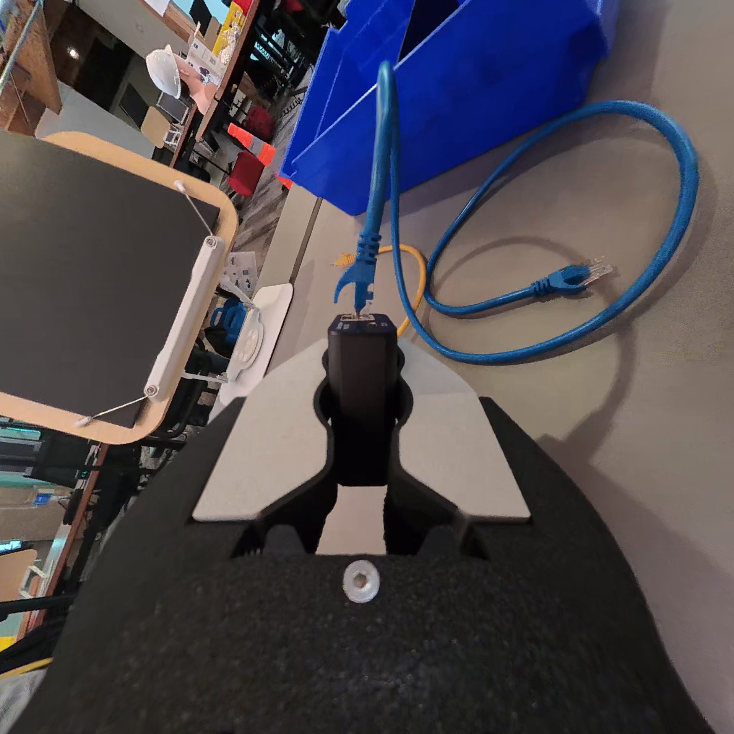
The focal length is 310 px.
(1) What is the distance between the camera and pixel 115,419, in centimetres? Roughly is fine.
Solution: About 35 cm.
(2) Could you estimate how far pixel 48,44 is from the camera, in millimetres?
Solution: The depth is 4539 mm.
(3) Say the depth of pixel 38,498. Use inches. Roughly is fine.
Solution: Roughly 162 in.
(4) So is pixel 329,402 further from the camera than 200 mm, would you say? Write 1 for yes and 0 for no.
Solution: 0
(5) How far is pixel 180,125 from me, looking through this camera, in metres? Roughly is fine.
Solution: Approximately 3.38 m.
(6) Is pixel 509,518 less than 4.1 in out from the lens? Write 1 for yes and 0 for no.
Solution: 1
